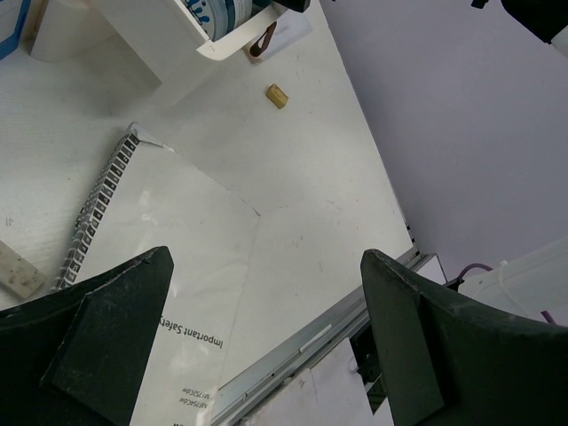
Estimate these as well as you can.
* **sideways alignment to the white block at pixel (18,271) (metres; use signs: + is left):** +0.18
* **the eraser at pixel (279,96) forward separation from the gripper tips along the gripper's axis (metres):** 0.39
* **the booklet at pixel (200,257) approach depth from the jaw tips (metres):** 0.11
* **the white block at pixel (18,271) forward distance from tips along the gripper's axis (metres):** 0.04
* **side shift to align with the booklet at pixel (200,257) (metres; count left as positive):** +0.07
